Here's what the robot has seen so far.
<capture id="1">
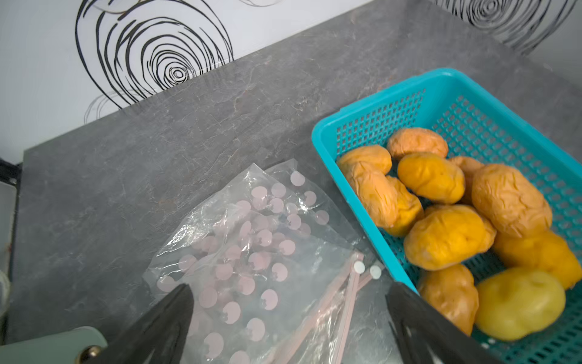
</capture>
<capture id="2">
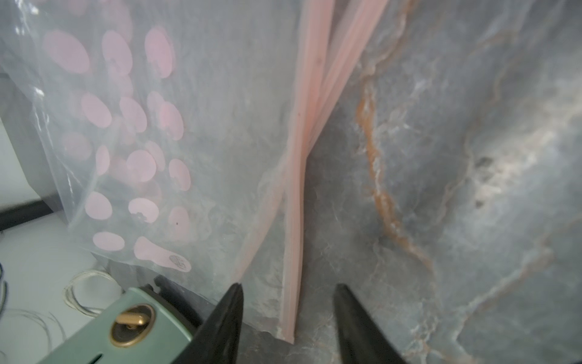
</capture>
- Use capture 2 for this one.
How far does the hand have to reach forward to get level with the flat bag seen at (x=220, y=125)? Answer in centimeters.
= 6.1
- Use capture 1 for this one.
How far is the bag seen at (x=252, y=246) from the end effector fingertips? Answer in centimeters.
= 24.6
